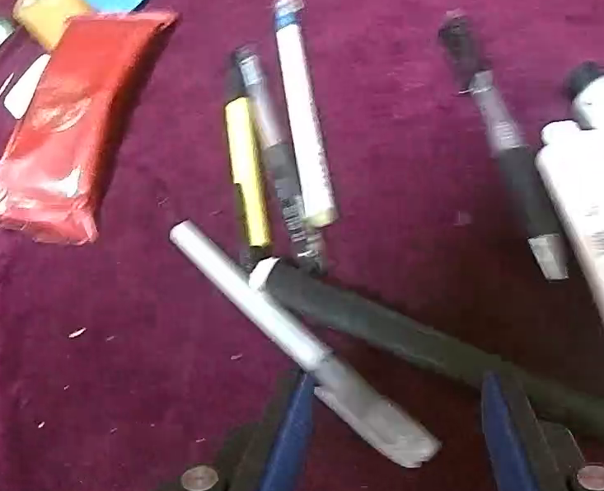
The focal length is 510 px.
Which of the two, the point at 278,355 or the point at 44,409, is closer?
the point at 278,355

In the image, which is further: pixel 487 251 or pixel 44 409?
pixel 44 409

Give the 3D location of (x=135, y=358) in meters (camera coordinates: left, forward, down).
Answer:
(0.075, 0.214, 0.049)

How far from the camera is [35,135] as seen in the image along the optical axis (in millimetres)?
269

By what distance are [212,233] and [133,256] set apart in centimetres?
4.6

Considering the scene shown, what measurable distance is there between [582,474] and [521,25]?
0.207 m

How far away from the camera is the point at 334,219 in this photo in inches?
7.96

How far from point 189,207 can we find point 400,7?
14.7 cm

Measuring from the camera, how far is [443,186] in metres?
0.190

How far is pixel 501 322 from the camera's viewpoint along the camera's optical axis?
0.525ft

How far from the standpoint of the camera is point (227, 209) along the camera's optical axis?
0.743ft

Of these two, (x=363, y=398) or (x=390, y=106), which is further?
(x=390, y=106)

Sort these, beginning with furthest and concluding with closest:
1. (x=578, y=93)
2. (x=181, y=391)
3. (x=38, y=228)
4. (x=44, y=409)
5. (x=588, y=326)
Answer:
(x=38, y=228) → (x=44, y=409) → (x=181, y=391) → (x=578, y=93) → (x=588, y=326)

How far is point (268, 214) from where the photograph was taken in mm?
213

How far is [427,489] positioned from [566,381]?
0.188 feet

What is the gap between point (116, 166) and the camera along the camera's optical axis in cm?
27.4

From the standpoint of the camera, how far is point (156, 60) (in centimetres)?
30.5

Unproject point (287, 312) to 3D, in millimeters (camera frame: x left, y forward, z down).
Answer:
(6, 189, 25)

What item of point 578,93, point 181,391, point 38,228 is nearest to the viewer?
point 578,93

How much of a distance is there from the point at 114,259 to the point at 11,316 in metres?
0.087

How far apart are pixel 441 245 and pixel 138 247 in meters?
0.143

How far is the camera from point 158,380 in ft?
0.669

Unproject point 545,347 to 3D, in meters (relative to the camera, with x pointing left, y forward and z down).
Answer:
(-0.079, 0.150, 0.034)
